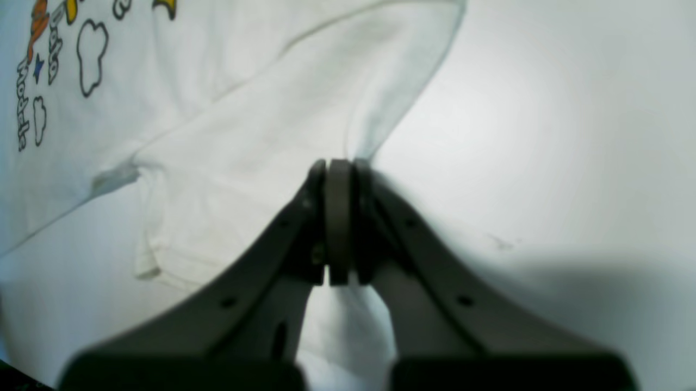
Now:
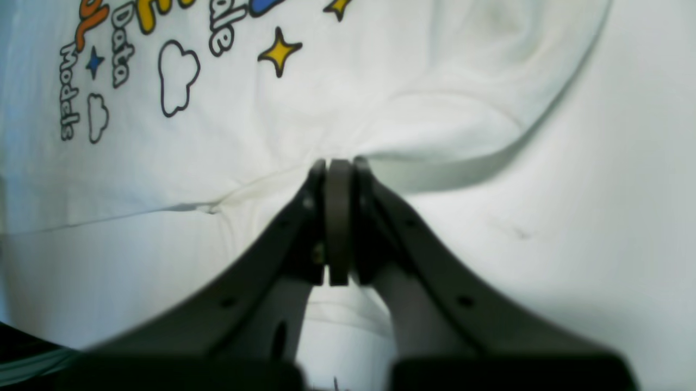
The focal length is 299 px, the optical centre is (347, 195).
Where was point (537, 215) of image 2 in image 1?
[522, 212]
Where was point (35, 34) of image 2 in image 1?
out of view
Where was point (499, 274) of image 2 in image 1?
hidden
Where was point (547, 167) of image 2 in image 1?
[528, 147]
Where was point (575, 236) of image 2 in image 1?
[575, 235]
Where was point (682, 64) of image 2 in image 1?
out of view
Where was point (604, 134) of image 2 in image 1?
[599, 93]
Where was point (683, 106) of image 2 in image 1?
out of view
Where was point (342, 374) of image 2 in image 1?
out of view
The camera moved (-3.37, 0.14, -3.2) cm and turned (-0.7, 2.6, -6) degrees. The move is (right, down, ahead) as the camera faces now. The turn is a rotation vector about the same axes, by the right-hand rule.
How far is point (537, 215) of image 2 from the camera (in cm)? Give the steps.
Match in image 1: (522, 212)
Lens distortion: small
With the camera's turn undone = (522, 212) rotated by (0.7, -2.6, 6) degrees = (502, 225)
Disparity in x = 502 − 537 = -35 px
Pixels from centre = 502 − 347 = 155 px
Depth = (focal length × move right − pixels from centre × move ahead) / disparity = (299 × (-3.37) − 155 × (-3.2)) / (-35) = (-1007.63 − (-496)) / (-35) = -511.63 / (-35) = 14.6 cm
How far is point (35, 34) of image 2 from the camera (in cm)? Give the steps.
Match in image 1: out of view, so can't triangulate
Depth ≈ 37.0 cm
